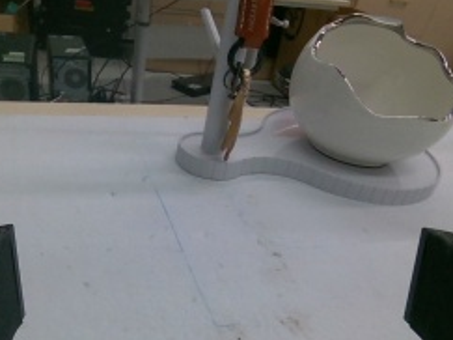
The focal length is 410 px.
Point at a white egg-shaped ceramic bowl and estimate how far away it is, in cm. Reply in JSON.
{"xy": [377, 92], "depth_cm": 38.5}
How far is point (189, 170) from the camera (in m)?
0.329
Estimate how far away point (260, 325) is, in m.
0.213
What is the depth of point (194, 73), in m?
2.504
